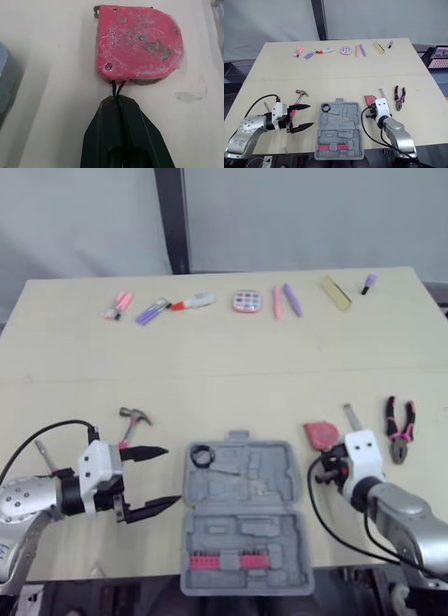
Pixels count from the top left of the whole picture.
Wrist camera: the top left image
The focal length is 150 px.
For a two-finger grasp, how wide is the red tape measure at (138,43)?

6.1 centimetres

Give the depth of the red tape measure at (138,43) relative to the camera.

10.6 centimetres

